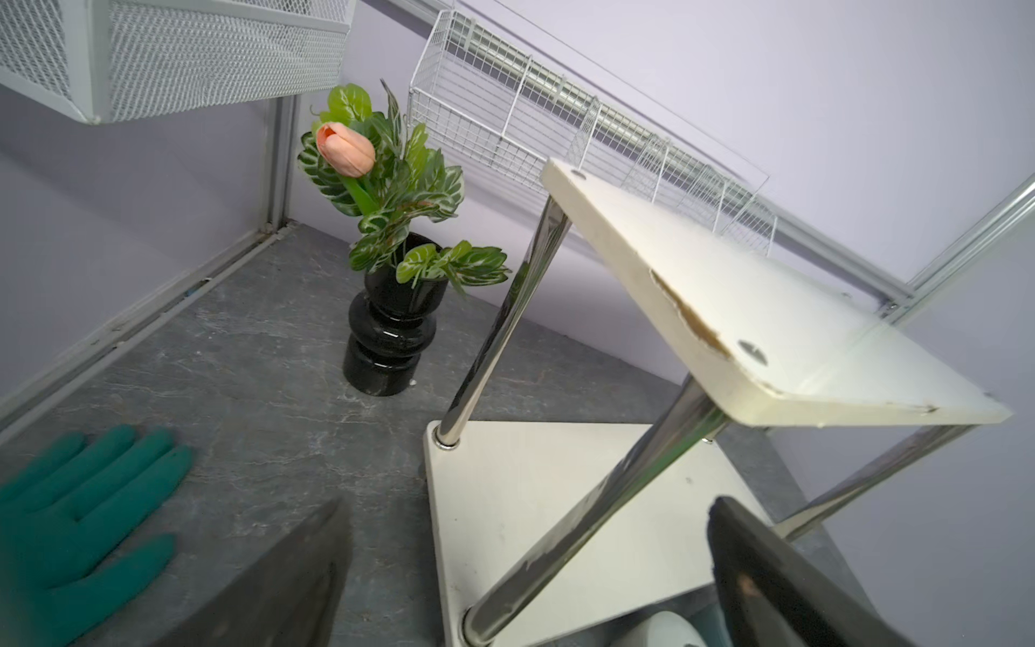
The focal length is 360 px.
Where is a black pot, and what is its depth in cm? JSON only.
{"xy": [390, 311], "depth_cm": 39.7}
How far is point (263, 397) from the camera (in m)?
0.407
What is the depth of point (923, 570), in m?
0.592
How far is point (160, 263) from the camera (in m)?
0.454
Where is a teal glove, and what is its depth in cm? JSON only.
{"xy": [91, 502], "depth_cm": 27.1}
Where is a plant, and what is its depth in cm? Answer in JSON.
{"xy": [404, 185], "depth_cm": 30.8}
